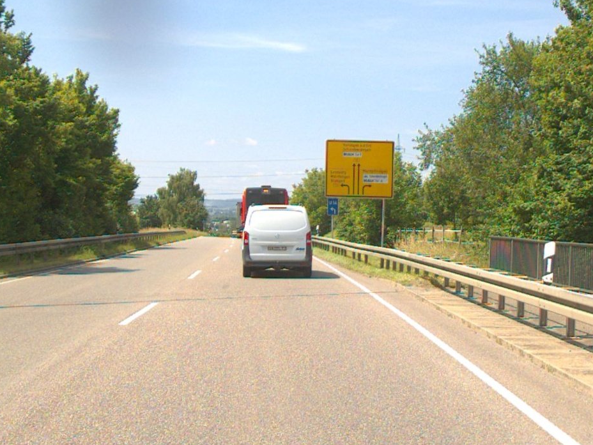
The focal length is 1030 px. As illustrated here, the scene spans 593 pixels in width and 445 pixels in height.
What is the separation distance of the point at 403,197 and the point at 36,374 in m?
54.7

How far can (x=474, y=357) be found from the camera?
11644 mm

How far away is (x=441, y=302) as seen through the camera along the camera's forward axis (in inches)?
725

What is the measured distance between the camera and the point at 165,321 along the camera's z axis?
15.6 metres

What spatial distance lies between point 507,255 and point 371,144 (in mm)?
30811

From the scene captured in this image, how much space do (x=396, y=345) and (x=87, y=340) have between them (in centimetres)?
387

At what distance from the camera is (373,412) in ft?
27.1

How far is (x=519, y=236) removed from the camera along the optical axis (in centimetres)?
2478

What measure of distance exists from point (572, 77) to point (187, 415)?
1701 cm

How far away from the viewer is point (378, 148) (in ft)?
185

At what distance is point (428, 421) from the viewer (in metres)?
7.94

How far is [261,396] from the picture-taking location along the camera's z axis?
894cm

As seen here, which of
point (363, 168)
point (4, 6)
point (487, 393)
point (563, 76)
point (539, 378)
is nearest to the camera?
point (487, 393)

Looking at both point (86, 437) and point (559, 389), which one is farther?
point (559, 389)

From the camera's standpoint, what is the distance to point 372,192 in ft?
186

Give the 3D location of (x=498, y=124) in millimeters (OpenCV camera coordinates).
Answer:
(7164, -3322, 36497)

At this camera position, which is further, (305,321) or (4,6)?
(4,6)

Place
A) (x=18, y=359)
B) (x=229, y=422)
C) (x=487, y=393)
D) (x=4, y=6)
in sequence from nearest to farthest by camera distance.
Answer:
(x=229, y=422)
(x=487, y=393)
(x=18, y=359)
(x=4, y=6)

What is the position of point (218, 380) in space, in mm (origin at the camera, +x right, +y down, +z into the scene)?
(-742, 1431, 9795)

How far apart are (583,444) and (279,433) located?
2120mm

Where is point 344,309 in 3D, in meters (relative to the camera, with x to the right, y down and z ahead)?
(0.84, 1.43, 17.86)

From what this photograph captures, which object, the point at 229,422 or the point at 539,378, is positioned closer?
the point at 229,422

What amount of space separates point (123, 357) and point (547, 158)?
24600 mm
